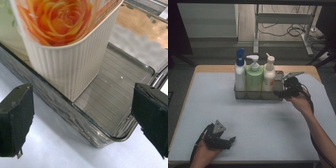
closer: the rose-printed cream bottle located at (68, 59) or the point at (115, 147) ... the rose-printed cream bottle located at (68, 59)
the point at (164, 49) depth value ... 21.3 cm
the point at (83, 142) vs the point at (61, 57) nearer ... the point at (61, 57)
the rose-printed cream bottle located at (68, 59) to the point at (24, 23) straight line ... 4.1 cm
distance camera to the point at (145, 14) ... 19.5 cm
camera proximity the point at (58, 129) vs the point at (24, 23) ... the point at (24, 23)
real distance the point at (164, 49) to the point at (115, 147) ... 14.3 cm
